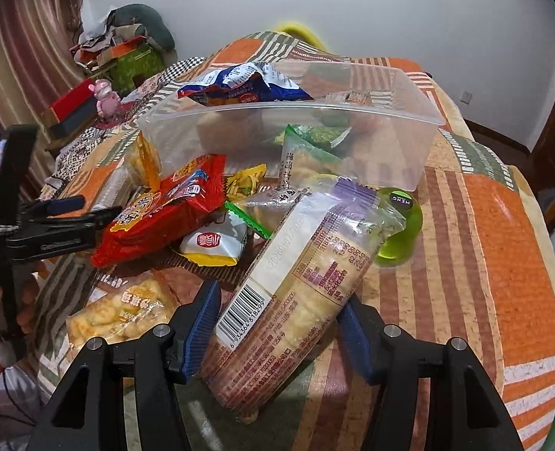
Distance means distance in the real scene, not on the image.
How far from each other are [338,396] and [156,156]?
0.703 feet

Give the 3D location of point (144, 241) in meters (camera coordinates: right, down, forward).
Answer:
(-0.086, 0.011, 0.138)

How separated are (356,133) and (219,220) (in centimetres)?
10.9

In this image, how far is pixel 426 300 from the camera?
12.2 cm

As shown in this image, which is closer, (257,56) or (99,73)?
(257,56)

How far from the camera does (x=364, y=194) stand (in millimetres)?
95

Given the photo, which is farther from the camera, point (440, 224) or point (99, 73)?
point (99, 73)

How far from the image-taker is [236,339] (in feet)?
0.287

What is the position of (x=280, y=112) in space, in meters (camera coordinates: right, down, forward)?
(0.002, -0.078, 0.152)

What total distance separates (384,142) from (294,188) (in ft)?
0.256

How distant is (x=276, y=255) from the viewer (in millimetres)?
93

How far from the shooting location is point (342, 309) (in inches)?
3.75

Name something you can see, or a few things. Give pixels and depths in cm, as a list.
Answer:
- plastic box (289, 106): 14.7 cm
- big cracker roll (297, 291): 8.7 cm
- green jar (411, 219): 13.2 cm
- red bag (166, 210): 12.7 cm

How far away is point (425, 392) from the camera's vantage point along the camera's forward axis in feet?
0.269

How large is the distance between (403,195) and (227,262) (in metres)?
0.113

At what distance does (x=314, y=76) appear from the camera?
0.252 meters

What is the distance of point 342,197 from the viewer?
9.4 centimetres

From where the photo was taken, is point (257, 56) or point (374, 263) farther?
point (257, 56)
